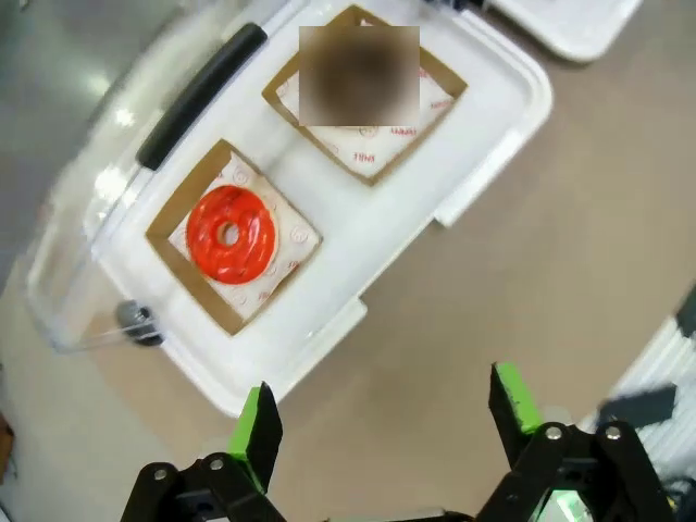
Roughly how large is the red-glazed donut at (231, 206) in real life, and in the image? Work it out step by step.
Actual span ≈ 8.5 cm
Edges: (199, 268), (264, 203)
Span in pixels = √((264 - 199)² + (268 - 203)²) = 92 px
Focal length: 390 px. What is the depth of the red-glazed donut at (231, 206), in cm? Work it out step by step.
Depth = focal length × actual span / span in pixels = 390 × 8.5 / 92 = 36.0 cm
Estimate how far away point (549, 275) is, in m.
0.342
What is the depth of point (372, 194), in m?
0.355
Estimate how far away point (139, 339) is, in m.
0.347
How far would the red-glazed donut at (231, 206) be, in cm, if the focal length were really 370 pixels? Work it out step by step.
Depth = focal length × actual span / span in pixels = 370 × 8.5 / 92 = 34.2 cm
